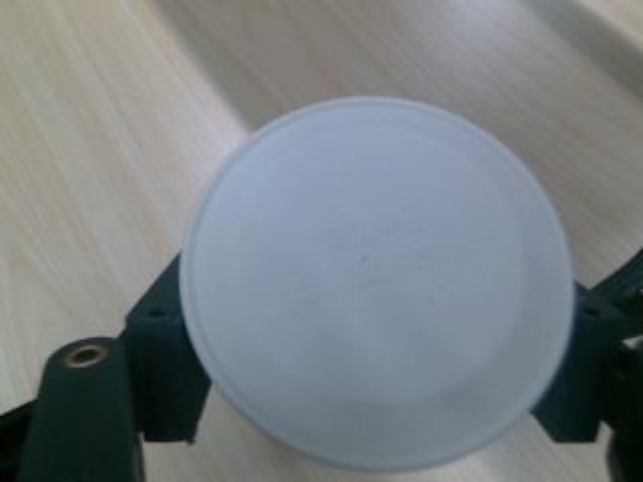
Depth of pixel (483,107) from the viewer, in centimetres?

31.1 centimetres

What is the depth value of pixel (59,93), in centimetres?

30.5 centimetres

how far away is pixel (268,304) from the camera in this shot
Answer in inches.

2.8 inches

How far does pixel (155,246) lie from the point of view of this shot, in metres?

0.263 metres

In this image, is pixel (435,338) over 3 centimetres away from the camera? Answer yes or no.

Yes

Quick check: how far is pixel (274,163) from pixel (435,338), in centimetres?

4.1 centimetres

